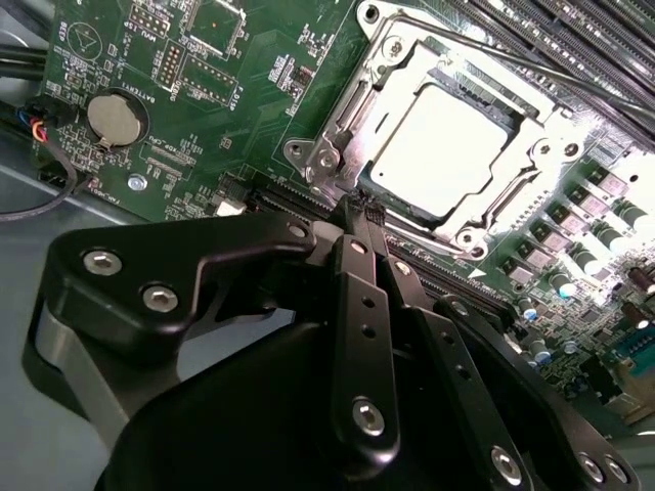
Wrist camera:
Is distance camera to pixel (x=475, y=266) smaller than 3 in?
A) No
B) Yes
A)
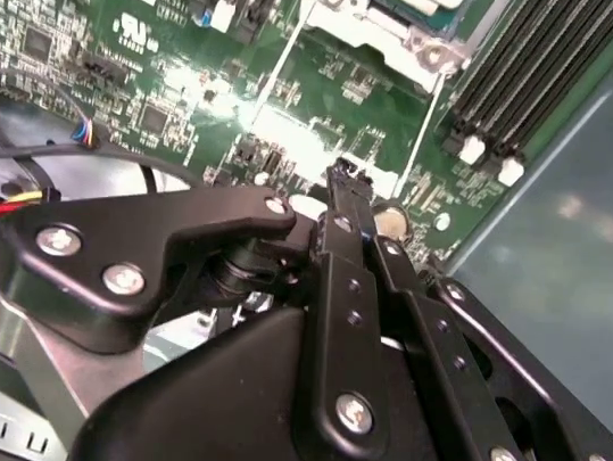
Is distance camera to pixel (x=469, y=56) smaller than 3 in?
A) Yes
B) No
B)
